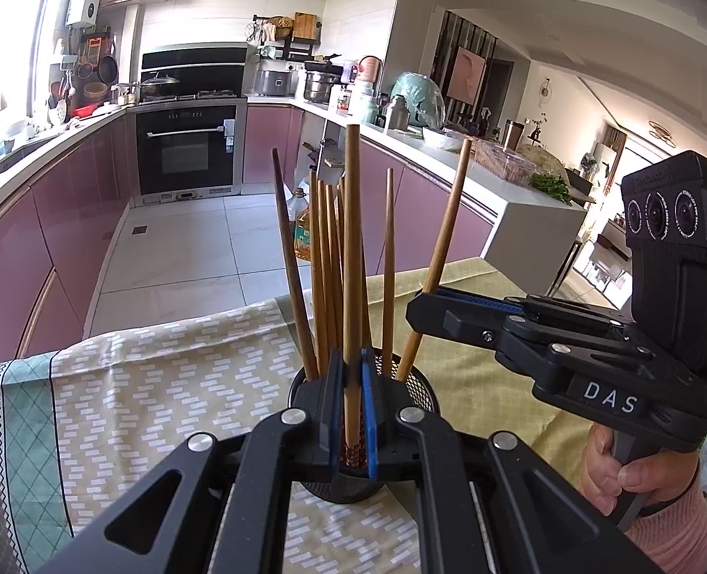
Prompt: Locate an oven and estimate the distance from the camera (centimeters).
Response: column 186, row 153, 178 cm

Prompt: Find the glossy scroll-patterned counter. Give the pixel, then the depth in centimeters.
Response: I can't tell, because I don't see any glossy scroll-patterned counter.

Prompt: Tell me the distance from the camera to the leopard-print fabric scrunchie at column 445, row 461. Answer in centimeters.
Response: I don't see any leopard-print fabric scrunchie in this image.

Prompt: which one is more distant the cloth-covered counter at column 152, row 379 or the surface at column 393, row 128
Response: The surface at column 393, row 128, it's more distant.

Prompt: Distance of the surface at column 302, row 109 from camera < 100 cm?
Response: No.

